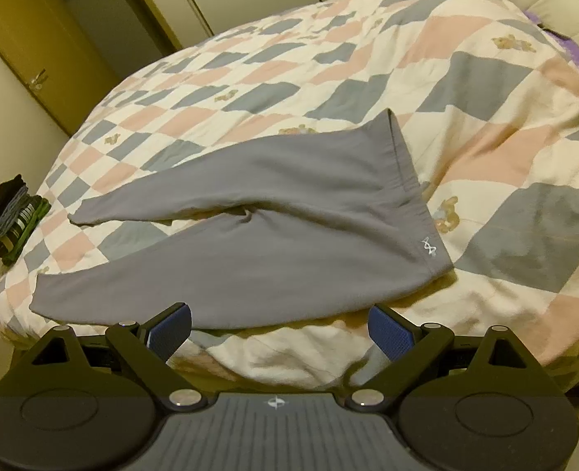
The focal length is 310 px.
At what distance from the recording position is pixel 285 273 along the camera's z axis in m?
0.40

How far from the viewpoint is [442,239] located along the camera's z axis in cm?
34.5

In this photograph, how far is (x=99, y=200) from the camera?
769mm

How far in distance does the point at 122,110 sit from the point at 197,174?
2.431 ft

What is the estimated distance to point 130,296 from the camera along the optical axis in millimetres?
486

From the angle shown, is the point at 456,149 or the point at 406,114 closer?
the point at 456,149

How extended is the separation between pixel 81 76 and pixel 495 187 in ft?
9.73

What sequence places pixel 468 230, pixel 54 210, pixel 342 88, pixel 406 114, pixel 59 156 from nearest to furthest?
pixel 468 230 → pixel 406 114 → pixel 342 88 → pixel 54 210 → pixel 59 156

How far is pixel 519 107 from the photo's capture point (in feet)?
1.09

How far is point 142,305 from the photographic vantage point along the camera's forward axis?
1.523 feet

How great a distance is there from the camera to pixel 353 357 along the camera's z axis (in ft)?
1.12

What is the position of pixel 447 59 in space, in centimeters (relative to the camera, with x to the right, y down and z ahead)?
(27.2, -30.1, 41.6)

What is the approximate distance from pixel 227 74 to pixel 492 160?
871 mm

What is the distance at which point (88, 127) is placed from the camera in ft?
3.75

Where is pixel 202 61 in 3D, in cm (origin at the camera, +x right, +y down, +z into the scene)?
(-35.4, -72.2, 110.1)

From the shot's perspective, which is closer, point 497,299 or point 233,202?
point 497,299

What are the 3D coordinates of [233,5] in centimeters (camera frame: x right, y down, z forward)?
(-41.0, -173.5, 183.6)

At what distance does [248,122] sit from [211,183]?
0.687 ft

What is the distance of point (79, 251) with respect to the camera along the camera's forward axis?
0.66m

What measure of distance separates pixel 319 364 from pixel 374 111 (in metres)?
0.45

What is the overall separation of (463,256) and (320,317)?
185 millimetres

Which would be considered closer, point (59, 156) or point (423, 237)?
point (423, 237)

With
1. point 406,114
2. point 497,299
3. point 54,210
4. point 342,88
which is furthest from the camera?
point 54,210
